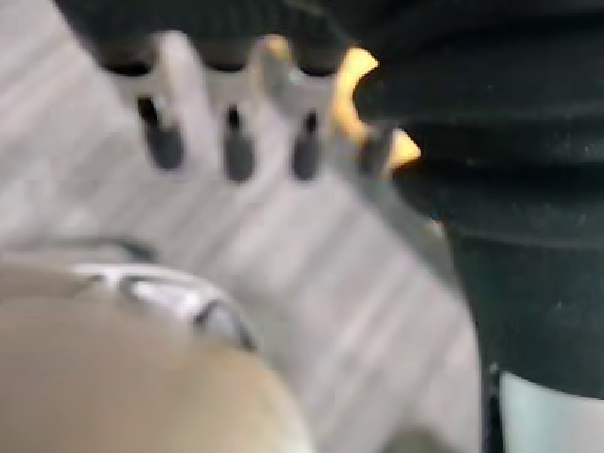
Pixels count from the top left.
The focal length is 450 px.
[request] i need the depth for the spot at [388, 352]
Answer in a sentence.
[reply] The camera is 667 mm from the spot at [388, 352].
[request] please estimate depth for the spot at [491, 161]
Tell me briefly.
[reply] Around 70 mm.
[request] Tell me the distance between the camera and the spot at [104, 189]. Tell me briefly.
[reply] Looks like 528 mm.
